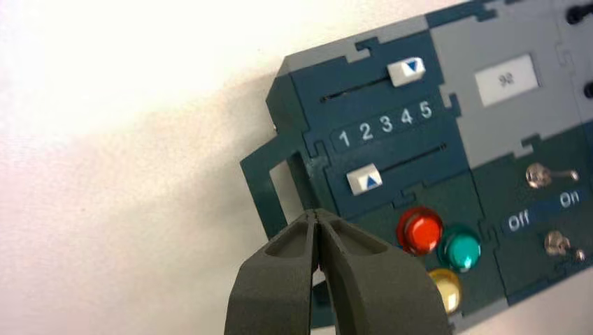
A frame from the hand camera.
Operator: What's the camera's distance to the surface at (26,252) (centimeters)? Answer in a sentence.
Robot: I'd say 24.2 centimeters.
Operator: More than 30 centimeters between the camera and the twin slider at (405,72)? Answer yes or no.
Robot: no
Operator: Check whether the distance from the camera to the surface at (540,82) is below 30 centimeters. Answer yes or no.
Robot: yes
